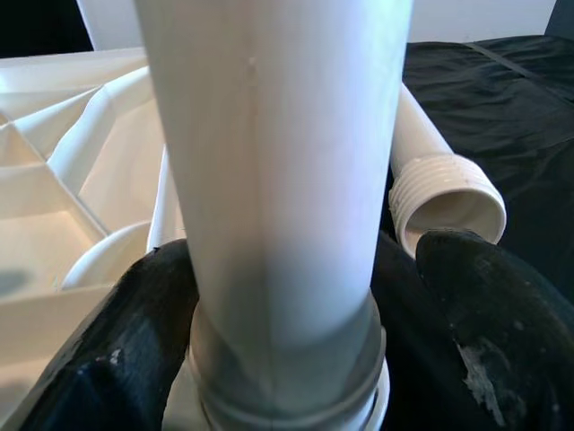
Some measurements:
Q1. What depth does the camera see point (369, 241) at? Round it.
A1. Close to 6 cm.

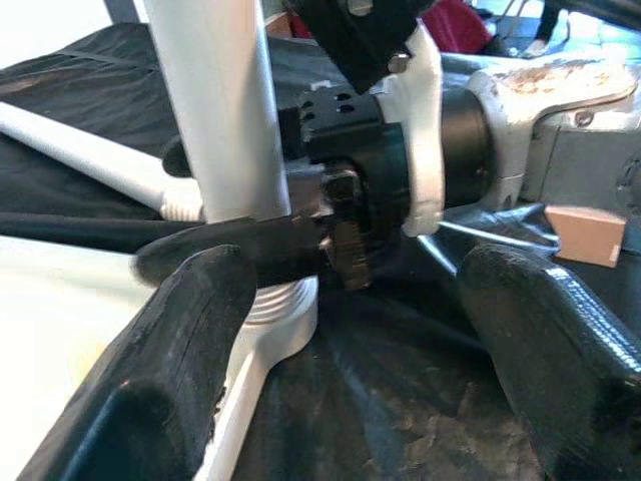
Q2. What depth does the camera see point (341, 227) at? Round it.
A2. Close to 14 cm.

